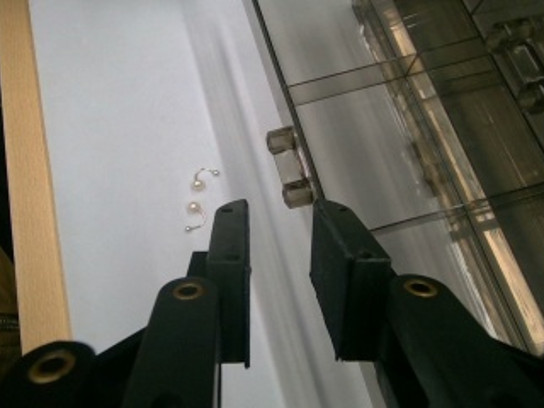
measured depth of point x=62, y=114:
0.205m.
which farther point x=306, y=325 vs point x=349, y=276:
Point x=306, y=325.
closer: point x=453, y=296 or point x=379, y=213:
Point x=453, y=296.
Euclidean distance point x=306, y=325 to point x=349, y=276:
0.118m.
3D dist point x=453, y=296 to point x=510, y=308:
0.153m.
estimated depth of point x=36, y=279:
0.196m.
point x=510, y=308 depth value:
0.190m.
